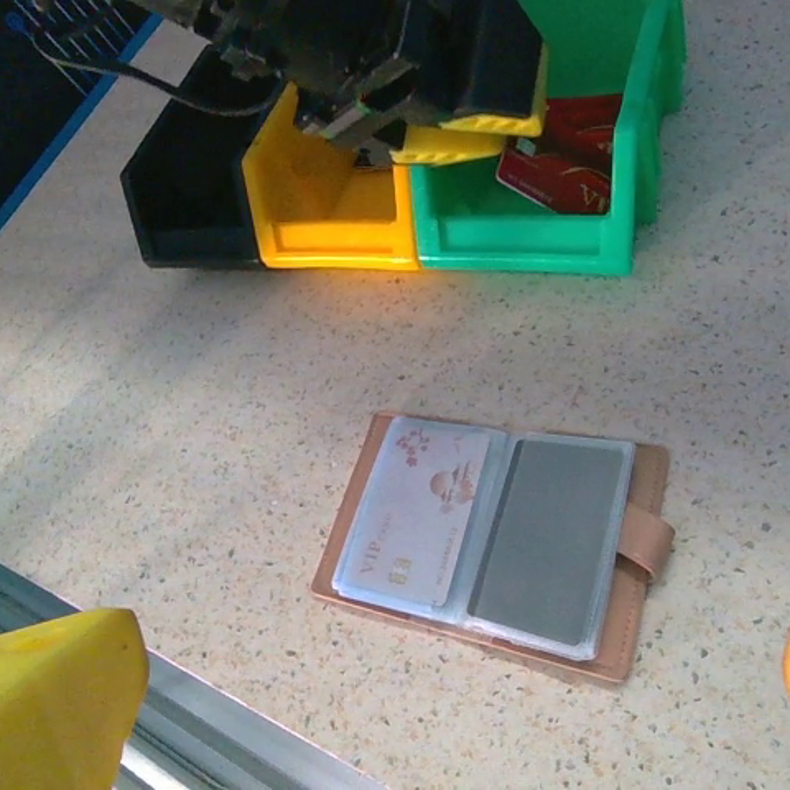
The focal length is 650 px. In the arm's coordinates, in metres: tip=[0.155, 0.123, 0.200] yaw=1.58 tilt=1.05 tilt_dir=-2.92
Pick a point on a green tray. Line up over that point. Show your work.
Green tray: at (542, 239)
Where the gripper would land: (641, 734)
Gap right in the image ≈ -0.009 m
Gap up in the image ≈ 0.225 m
Image right, in the arm's axes = (cos(yaw), sin(yaw)) = (cos(1.58), sin(1.58)) = (-0.009, 1.000)
Image up, in the arm's axes = (-sin(yaw), cos(yaw)) = (-1.000, -0.009)
Move = gap right · image right + gap up · image up = -0.009 · (-0.009, 1.000) + 0.225 · (-1.000, -0.009) = (-0.225, -0.011) m
Goal = tip + move = (0.155, 0.123) + (-0.225, -0.011) = (-0.070, 0.112) m
Distance to move = √((-0.225)² + (-0.011)²) = 0.225 m
Lined up to begin with (within 0.02 m)? 0.225 ≥ 0.02, so no
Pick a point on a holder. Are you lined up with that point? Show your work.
Holder: at (649, 537)
Where the gripper would land: (641, 734)
Gap right in the image ≈ 0.016 m
Gap up in the image ≈ 0.072 m
Image right, in the arm's axes = (cos(yaw), sin(yaw)) = (cos(1.58), sin(1.58)) = (-0.009, 1.000)
Image up, in the arm's axes = (-sin(yaw), cos(yaw)) = (-1.000, -0.009)
Move = gap right · image right + gap up · image up = 0.016 · (-0.009, 1.000) + 0.072 · (-1.000, -0.009) = (-0.072, 0.015) m
Goal = tip + move = (0.155, 0.123) + (-0.072, 0.015) = (0.083, 0.138) m
Distance to move = √((-0.072)² + 0.015²) = 0.074 m
Lined up (within 0.02 m)? 0.074 ≥ 0.02, so no
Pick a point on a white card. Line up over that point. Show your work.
White card: at (418, 511)
Where the gripper would land: (641, 734)
Gap right in the image ≈ -0.090 m
Gap up in the image ≈ 0.101 m
Image right, in the arm's axes = (cos(yaw), sin(yaw)) = (cos(1.58), sin(1.58)) = (-0.009, 1.000)
Image up, in the arm's axes = (-sin(yaw), cos(yaw)) = (-1.000, -0.009)
Move = gap right · image right + gap up · image up = -0.090 · (-0.009, 1.000) + 0.101 · (-1.000, -0.009) = (-0.100, -0.091) m
Goal = tip + move = (0.155, 0.123) + (-0.100, -0.091) = (0.055, 0.032) m
Distance to move = √((-0.100)² + (-0.091)²) = 0.135 m
Lined up to begin with (within 0.02 m)? 0.135 ≥ 0.02, so no
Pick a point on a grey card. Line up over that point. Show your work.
Grey card: at (558, 535)
Where the gripper would land: (641, 734)
Gap right in the image ≈ -0.022 m
Gap up in the image ≈ 0.077 m
Image right, in the arm's axes = (cos(yaw), sin(yaw)) = (cos(1.58), sin(1.58)) = (-0.009, 1.000)
Image up, in the arm's axes = (-sin(yaw), cos(yaw)) = (-1.000, -0.009)
Move = gap right · image right + gap up · image up = -0.022 · (-0.009, 1.000) + 0.077 · (-1.000, -0.009) = (-0.077, -0.023) m
Goal = tip + move = (0.155, 0.123) + (-0.077, -0.023) = (0.078, 0.100) m
Distance to move = √((-0.077)² + (-0.023)²) = 0.080 m
Lined up to begin with (within 0.02 m)? 0.080 ≥ 0.02, so no
